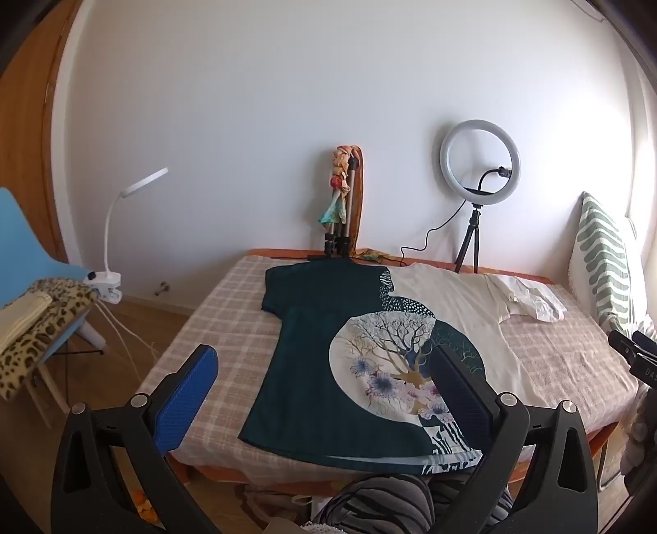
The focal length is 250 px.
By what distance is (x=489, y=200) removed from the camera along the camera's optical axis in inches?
23.03

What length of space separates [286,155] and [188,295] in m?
0.688

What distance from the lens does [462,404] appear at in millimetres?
72

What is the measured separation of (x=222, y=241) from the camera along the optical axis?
817 millimetres

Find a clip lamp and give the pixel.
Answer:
(109,279)

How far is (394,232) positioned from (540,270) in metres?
0.667

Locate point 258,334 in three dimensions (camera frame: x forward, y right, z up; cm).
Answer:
(44.0, -11.9, -11.2)

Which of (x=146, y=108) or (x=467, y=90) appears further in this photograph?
(x=146, y=108)

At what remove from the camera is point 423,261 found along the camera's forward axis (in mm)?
764

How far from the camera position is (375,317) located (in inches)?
19.31

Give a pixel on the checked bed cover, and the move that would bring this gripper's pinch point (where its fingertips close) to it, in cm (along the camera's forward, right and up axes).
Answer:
(230,304), offset (38.9, -20.1, -3.4)

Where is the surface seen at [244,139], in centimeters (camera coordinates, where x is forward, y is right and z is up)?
(65.3, -23.6, 39.5)

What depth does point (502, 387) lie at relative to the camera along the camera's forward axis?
1.020 feet

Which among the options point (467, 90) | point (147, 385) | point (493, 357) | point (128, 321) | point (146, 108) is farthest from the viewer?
point (128, 321)

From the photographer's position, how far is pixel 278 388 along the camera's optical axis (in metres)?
0.331

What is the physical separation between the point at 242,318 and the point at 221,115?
606 mm

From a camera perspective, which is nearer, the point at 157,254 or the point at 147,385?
the point at 147,385

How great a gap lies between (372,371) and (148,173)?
95.2 cm

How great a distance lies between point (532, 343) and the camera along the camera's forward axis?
0.403 metres

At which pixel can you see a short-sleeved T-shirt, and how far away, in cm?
[304, 329], 44.6 cm
